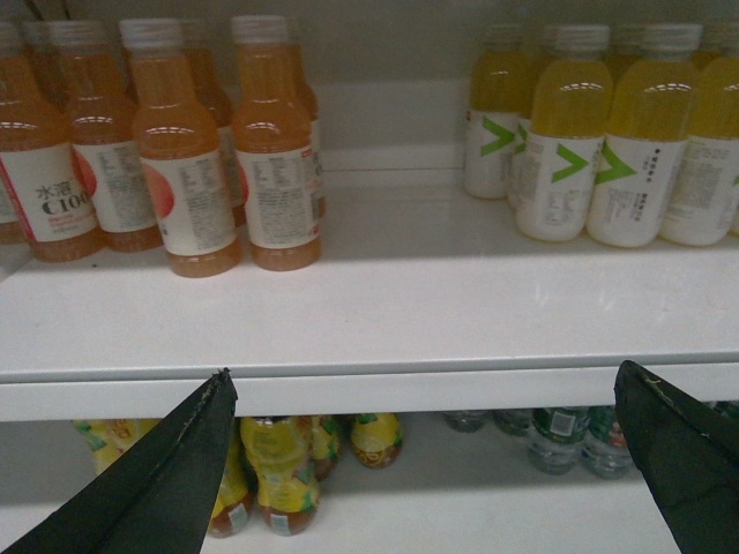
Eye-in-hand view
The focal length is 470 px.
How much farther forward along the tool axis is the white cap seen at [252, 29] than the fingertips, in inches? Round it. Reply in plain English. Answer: Moving straight along its axis, the tool tip reaches the level of the white cap seen at [252, 29] after 12 inches.
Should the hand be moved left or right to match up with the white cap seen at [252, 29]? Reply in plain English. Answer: With the gripper as reference, the white cap seen at [252, 29] sits to the left.
